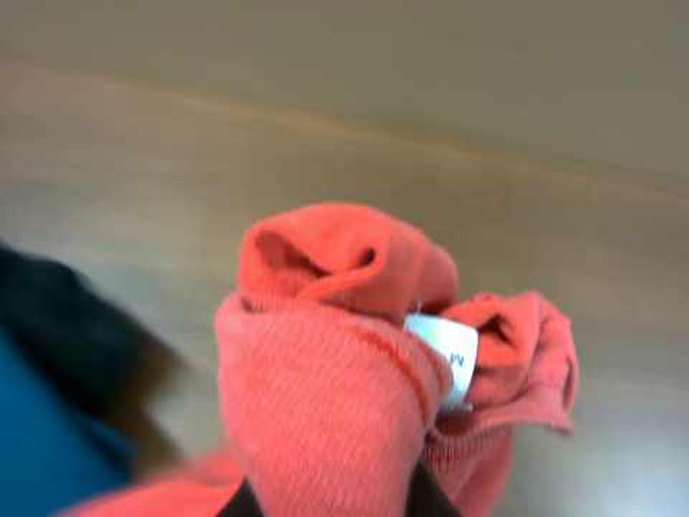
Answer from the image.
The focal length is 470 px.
> How far from the camera would you say point 22,424 is? Reply in plain English.
I'd say 0.230 metres.
> How far from the camera would you say point 81,46 is? Reply in plain English.
I'd say 0.434 metres.
> How far from the camera would you say point 168,295 is? Reply in plain English.
I'd say 0.380 metres.
> How far from the camera would you say point 547,279 is? Reply in plain English.
I'd say 0.446 metres.
> How far from the camera would you say point 683,95 is? Reply in plain English.
I'd say 0.411 metres.
> How far from the camera would you say point 203,135 is? Reply in plain English.
I'd say 0.454 metres.
> 0.7 metres — is point 632,398 closer than that to the camera?
Yep.
> How far off is point 168,295 from point 632,398? Reply in plain English.
Just about 0.409 metres.
